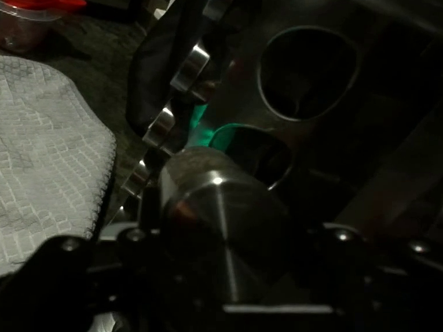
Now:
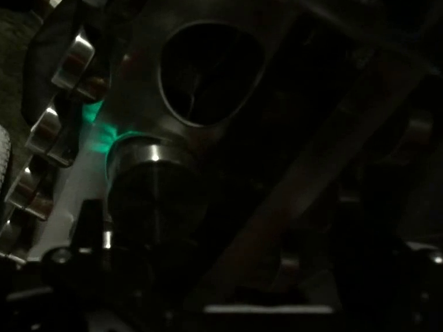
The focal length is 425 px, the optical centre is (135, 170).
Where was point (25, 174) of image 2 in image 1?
[140, 166]
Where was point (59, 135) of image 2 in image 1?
[171, 132]
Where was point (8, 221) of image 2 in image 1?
[122, 208]
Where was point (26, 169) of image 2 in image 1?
[140, 162]
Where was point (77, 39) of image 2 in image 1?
[194, 48]
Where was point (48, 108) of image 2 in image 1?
[164, 108]
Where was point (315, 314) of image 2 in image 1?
on the gripper
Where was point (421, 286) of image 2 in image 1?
on the gripper
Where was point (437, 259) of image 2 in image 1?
on the gripper
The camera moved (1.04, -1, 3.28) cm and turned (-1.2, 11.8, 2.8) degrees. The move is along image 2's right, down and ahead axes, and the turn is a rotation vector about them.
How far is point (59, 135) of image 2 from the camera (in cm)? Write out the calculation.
In image 1: (171, 132)
Lens distortion: small
Without the rotation = (171, 132) rotated by (1.2, -11.8, -2.8) degrees = (81, 123)
Disparity in x = 81 - 59 = 22 px
Pixels from centre = 81 - 135 = -54 px
Depth = (focal length * move right - pixels from centre * move ahead) / disparity = (425 * 1.04 - (-54) * 3.28) / 22 = (442 - (-177.12)) / 22 = 619.12 / 22 = 28.1 cm
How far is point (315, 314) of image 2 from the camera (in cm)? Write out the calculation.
In image 1: it moves with the camera, so can't triangulate
Estimated depth ≈ 9.7 cm
